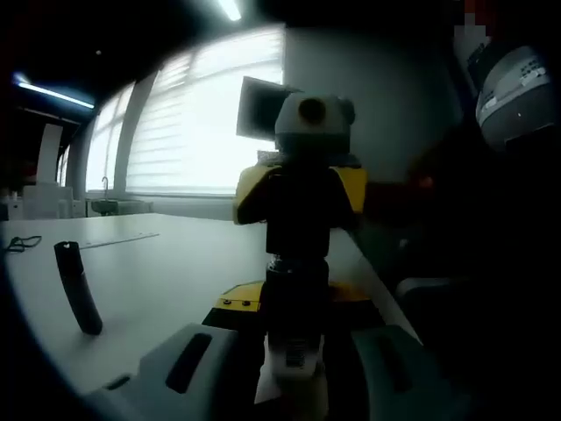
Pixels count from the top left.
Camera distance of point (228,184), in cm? About 137.9 cm from the camera.
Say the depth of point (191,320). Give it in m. The camera is 0.141 m from point (191,320).
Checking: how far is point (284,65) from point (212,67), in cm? Somewhere around 79.0 cm.
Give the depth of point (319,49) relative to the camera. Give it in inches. 49.0 in or so.
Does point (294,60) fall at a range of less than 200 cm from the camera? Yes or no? yes
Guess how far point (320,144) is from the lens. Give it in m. Roughly 0.175 m.
